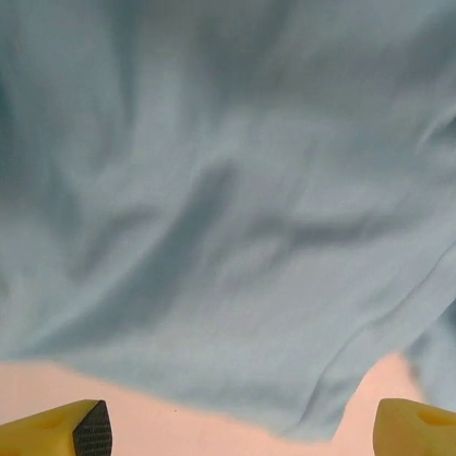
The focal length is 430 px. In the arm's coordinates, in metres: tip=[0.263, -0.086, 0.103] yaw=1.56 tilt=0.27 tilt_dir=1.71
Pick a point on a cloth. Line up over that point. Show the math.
Cloth: pixel (207, 204)
Where the gripper would land: (181, 266)
Gap right in the image ≈ 0.012 m
Gap up in the image ≈ 0.024 m
Image right, in the arm's axes = (cos(yaw), sin(yaw)) = (cos(1.56), sin(1.56)) = (0.011, 1.000)
Image up, in the arm's axes = (-sin(yaw), cos(yaw)) = (-1.000, 0.011)
Move = gap right × image right + gap up × image up = 0.012 × (0.011, 1.000) + 0.024 × (-1.000, 0.011) = (-0.024, 0.012) m
Target = tip + move = (0.263, -0.086) + (-0.024, 0.012) = (0.239, -0.074) m
Length of the move = √((-0.024)² + 0.012²) = 0.027 m
Lined up before moving (within 0.02 m)? 0.027 ≥ 0.02, so no
